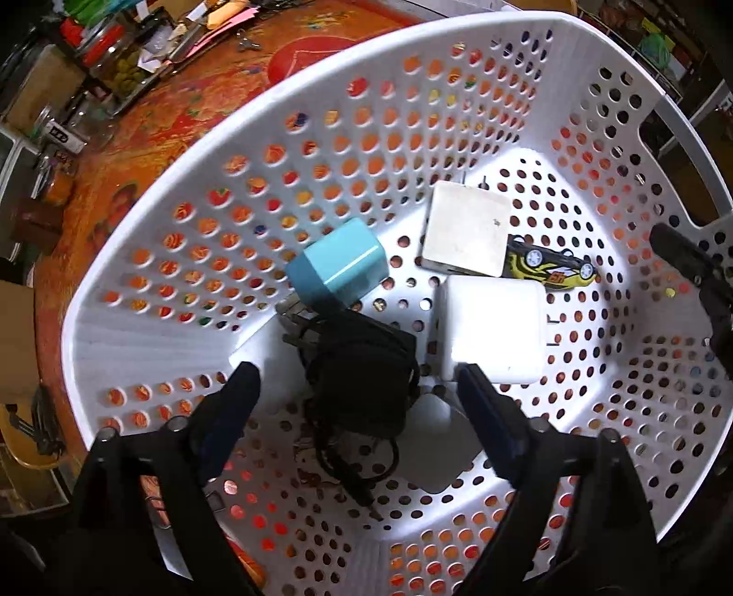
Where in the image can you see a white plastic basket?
[137, 256]

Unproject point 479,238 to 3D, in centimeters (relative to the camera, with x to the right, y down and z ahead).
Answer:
(7.2, -3.1, 15.7)

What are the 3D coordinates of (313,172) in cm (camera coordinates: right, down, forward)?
(-2.0, -4.9, 10.9)

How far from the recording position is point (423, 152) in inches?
5.43

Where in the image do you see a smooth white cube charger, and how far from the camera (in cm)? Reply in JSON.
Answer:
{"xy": [493, 330], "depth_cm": 13.8}

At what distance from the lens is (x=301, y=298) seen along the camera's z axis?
0.499 ft

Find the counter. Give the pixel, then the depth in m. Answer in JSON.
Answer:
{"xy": [192, 119], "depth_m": 0.252}

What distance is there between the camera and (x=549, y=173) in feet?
0.585

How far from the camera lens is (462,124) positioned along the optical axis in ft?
0.428

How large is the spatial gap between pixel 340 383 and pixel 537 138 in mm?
224

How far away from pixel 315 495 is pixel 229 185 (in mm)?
203

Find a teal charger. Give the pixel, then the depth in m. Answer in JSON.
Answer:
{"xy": [339, 270], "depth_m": 0.145}

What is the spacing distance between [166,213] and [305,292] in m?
0.086

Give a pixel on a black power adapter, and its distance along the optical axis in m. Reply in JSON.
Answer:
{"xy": [362, 371], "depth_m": 0.133}

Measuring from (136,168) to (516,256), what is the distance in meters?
0.430

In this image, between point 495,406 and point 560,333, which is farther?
point 560,333

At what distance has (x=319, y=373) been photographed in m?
0.134

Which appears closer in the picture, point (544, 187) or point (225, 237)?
point (225, 237)

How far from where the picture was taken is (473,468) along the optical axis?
154 mm

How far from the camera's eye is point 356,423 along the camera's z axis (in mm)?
126

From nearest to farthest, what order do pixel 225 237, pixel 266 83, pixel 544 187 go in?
pixel 225 237 → pixel 544 187 → pixel 266 83

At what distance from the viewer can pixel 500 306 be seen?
0.141 meters
